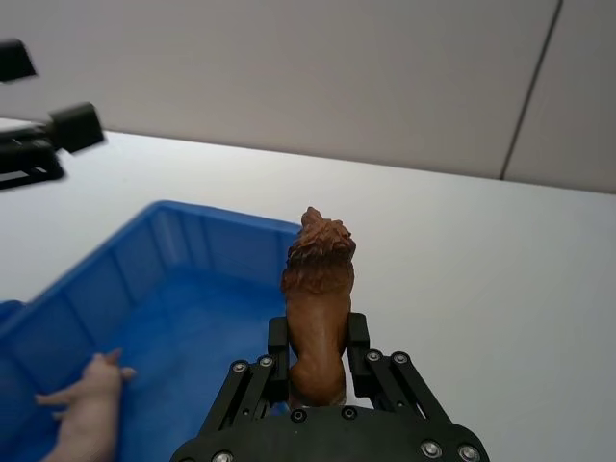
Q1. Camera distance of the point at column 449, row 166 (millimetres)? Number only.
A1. 540

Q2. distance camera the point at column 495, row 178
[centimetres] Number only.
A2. 53.1

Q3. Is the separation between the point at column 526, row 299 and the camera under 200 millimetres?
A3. nope

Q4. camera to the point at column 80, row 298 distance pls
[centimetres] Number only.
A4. 27.9

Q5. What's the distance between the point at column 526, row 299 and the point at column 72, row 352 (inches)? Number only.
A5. 15.2

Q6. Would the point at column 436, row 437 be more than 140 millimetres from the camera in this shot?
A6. nope

